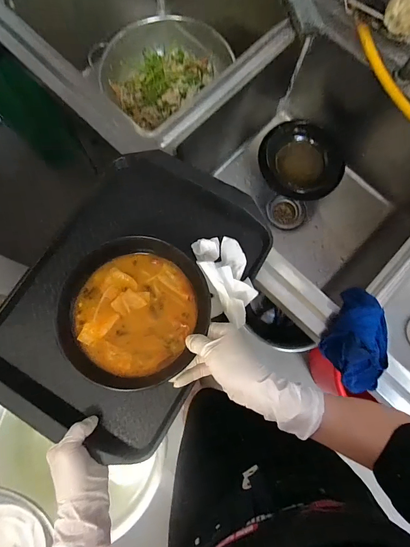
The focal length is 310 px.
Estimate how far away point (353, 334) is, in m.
0.516
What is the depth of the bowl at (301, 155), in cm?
83.8
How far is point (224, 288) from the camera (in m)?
0.403
